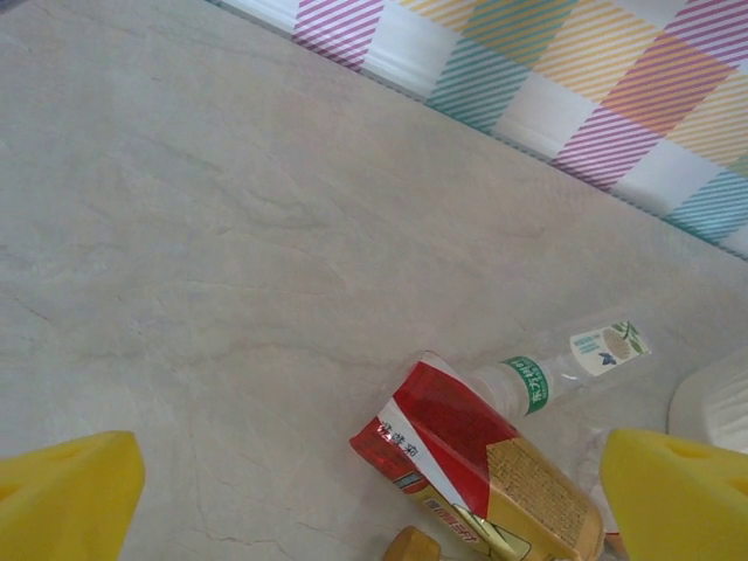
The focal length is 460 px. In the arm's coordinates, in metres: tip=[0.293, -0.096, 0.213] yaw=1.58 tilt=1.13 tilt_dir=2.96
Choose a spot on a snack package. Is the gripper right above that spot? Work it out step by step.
Snack package: at (468, 456)
Going straight down, the gripper lands at: (233, 557)
Error right in the image ≈ 0.105 m
Error up in the image ≈ 0.043 m
Image right, in the arm's axes = (cos(yaw), sin(yaw)) = (cos(1.58), sin(1.58)) = (-0.009, 1.000)
Image up, in the arm's axes = (-sin(yaw), cos(yaw)) = (-1.000, -0.009)
Move = error right * image right + error up * image up = 0.105 * (-0.009, 1.000) + 0.043 * (-1.000, -0.009) = (-0.044, 0.105) m
Target = tip + move = (0.293, -0.096) + (-0.044, 0.105) = (0.249, 0.009) m
Distance to move = sqrt((-0.044)^2 + 0.105^2) = 0.114 m
Lined up (within 0.02 m)? 0.114 >= 0.02, so no
